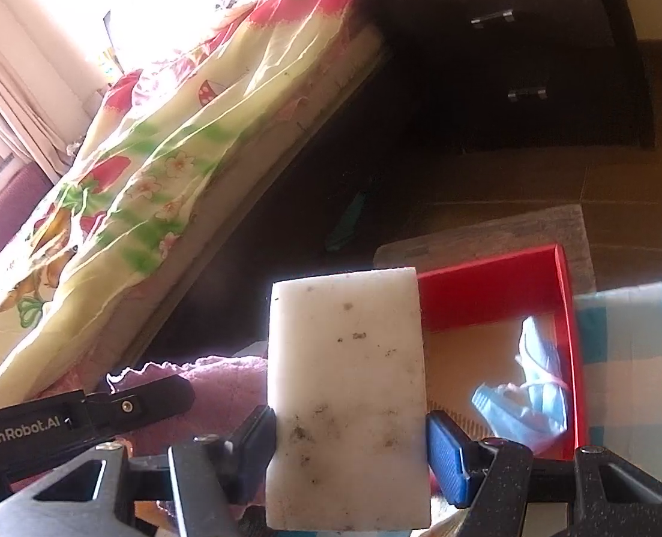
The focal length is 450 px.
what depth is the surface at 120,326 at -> 556 mm
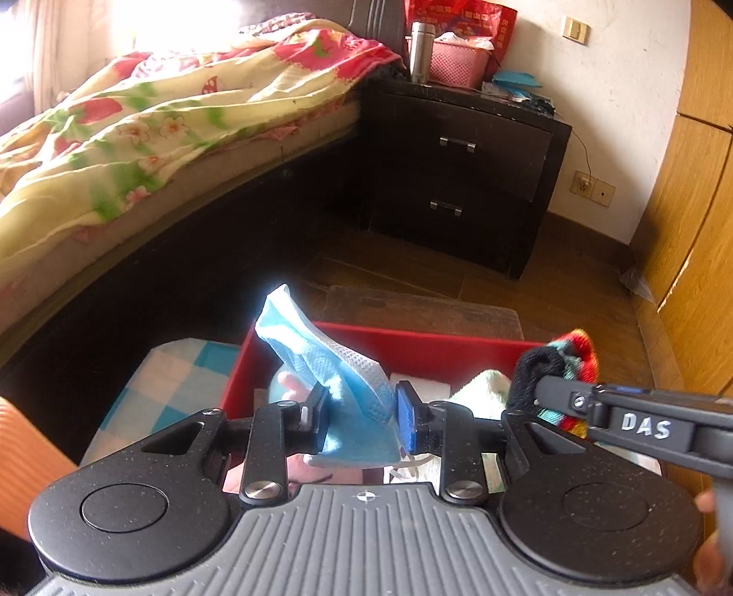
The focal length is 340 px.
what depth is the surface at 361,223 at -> 1061 mm
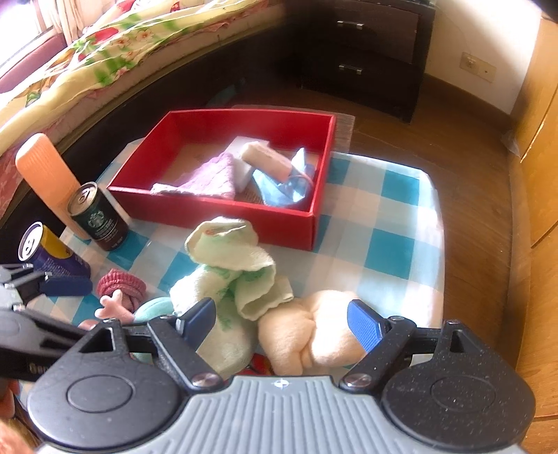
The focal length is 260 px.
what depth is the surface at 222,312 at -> 213 mm
